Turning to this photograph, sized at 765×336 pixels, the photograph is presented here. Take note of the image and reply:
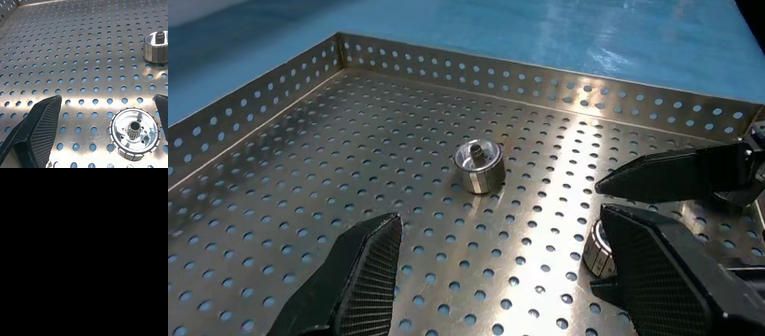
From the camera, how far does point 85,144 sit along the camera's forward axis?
0.423ft

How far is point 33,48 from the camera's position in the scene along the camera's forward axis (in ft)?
0.78

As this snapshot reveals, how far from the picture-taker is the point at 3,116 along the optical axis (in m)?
0.17

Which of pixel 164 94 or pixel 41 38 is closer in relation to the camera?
pixel 164 94

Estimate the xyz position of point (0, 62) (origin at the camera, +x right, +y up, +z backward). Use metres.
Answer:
(-0.137, 0.035, -0.232)

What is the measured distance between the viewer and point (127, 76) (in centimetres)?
16.5

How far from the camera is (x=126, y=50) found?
192 millimetres

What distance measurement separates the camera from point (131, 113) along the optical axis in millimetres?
118

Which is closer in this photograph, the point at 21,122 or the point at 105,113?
the point at 21,122

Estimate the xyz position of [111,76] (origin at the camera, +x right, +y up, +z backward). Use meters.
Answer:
(0.034, 0.009, -0.170)

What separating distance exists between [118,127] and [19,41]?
0.784 ft

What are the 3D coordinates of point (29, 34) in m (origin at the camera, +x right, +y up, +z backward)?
(-0.105, 0.095, -0.269)

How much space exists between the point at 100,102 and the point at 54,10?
0.857 feet

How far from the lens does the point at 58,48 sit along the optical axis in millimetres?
225

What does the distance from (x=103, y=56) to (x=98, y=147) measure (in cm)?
11.8

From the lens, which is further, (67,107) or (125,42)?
(125,42)

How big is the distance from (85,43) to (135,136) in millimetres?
157

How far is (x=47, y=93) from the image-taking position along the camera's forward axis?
17.5 centimetres

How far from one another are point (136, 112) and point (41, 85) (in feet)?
0.40

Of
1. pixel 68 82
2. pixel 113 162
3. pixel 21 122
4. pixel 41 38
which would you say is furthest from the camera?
pixel 41 38

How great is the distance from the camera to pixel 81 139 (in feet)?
0.43

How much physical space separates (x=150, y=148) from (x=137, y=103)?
53 mm

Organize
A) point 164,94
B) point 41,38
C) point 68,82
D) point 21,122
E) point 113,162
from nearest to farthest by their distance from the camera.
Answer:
point 21,122 < point 113,162 < point 164,94 < point 68,82 < point 41,38
